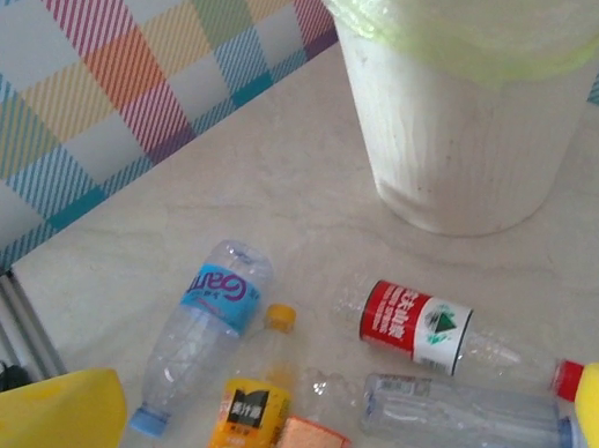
Prompt: Are you pointing at the bin located at column 474, row 161 closely enough that the miss is under 50 millimeters?
Response: No.

Prompt: Is the fingertip distance to the red-labelled bottle located at column 422, row 327 shorter than 600 millimeters?
Response: Yes.

Prompt: What's the camera depth reading for the bin located at column 474, row 161?
Response: 407 millimeters.

